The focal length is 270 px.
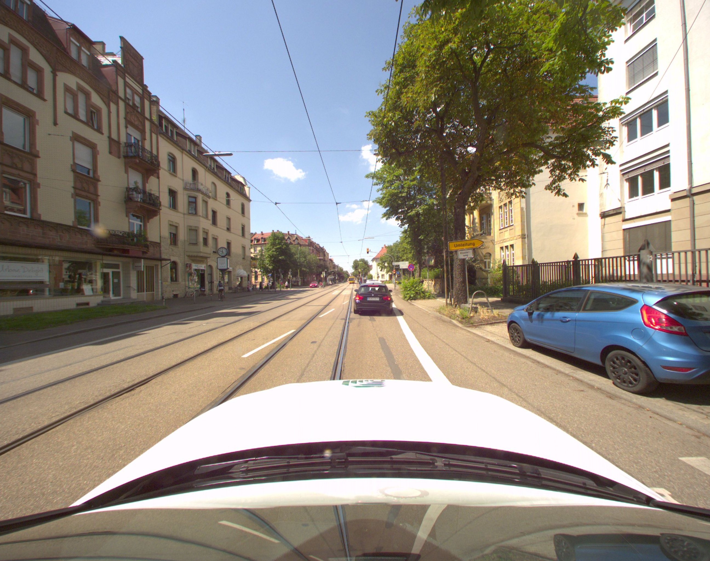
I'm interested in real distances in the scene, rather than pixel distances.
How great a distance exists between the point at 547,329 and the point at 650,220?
1364 cm

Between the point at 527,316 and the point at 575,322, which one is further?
the point at 527,316

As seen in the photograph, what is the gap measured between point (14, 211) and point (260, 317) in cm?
1768

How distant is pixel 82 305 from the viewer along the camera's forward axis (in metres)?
17.0

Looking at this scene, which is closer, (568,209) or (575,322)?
(575,322)

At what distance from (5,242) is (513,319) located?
21.5 meters

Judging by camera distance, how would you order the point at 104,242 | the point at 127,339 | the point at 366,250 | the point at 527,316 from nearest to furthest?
the point at 527,316 < the point at 127,339 < the point at 104,242 < the point at 366,250

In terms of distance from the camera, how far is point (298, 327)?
29.3ft

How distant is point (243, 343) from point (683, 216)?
18356mm

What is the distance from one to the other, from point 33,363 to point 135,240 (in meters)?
18.8

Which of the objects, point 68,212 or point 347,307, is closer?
point 347,307

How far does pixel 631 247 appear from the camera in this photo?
45.8 feet

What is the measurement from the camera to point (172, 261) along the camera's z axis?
25.5m

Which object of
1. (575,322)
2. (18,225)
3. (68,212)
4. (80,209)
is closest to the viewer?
(575,322)

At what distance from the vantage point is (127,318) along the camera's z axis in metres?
12.8

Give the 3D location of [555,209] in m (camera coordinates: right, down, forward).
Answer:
(16.90, -5.91, 22.95)

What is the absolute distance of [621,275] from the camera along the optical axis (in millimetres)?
8963

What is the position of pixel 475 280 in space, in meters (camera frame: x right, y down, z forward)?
(11.98, 0.20, 27.49)

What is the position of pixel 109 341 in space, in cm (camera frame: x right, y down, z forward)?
(-718, 177, 762)

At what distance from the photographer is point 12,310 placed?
13.4 metres

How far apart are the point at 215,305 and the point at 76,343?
527 inches

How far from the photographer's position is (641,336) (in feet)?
11.6

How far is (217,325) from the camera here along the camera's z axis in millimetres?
10052
